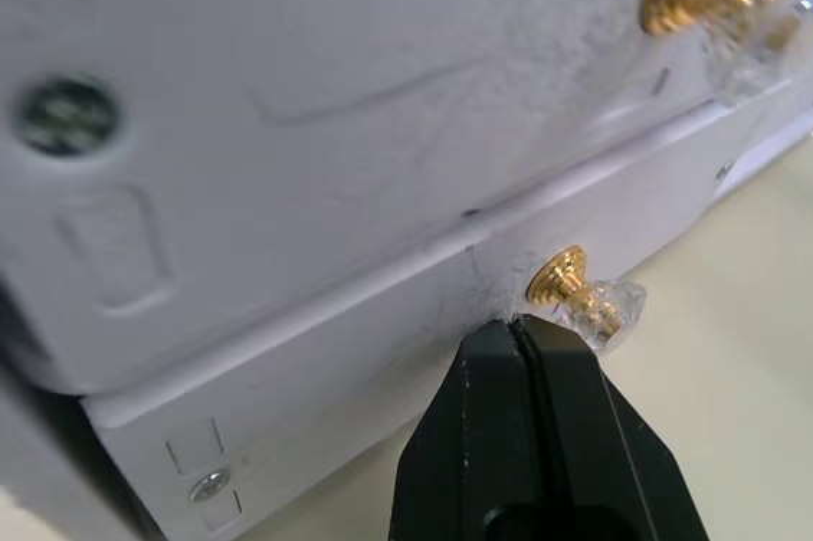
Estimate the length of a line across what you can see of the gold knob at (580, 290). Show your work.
Physical span: about 1.8 cm
Edge pixels: (547, 265), (631, 328)
Apparent span = sqrt((631 - 547)^2 + (328 - 265)^2) = 105 px
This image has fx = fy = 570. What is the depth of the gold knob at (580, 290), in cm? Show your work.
Distance = focal length * physical span / apparent span = 570 * 1.8 / 105 = 9.8 cm
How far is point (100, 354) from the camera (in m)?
0.050
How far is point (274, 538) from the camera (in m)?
0.098
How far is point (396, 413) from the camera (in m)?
0.098
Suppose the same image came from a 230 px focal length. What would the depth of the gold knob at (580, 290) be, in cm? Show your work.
Distance = focal length * physical span / apparent span = 230 * 1.8 / 105 = 3.9 cm
